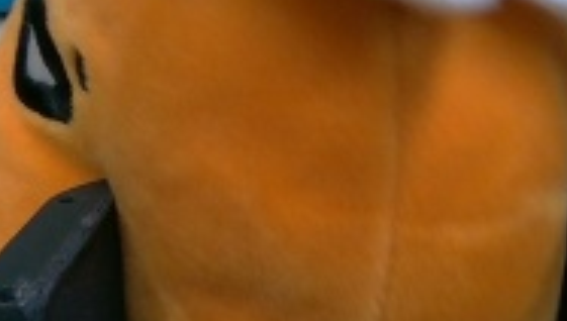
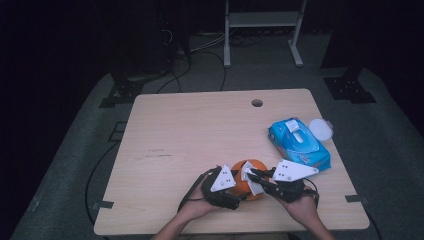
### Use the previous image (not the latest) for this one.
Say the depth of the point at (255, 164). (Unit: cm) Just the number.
7.3

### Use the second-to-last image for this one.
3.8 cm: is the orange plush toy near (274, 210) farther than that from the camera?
yes

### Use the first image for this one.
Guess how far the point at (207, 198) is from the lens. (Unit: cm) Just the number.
7.5

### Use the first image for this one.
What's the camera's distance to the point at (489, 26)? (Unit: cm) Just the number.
7.7

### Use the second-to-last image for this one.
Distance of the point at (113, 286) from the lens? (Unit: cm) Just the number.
8.2

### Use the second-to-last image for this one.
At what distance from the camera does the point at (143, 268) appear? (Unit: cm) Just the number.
8.1

